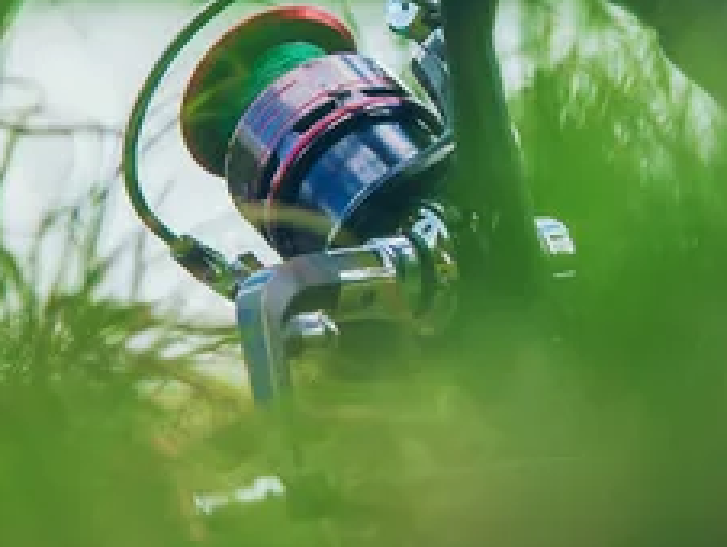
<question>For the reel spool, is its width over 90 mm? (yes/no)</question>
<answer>no</answer>
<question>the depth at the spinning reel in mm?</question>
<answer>768 mm</answer>
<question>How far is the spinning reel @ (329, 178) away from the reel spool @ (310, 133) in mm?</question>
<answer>11 mm</answer>
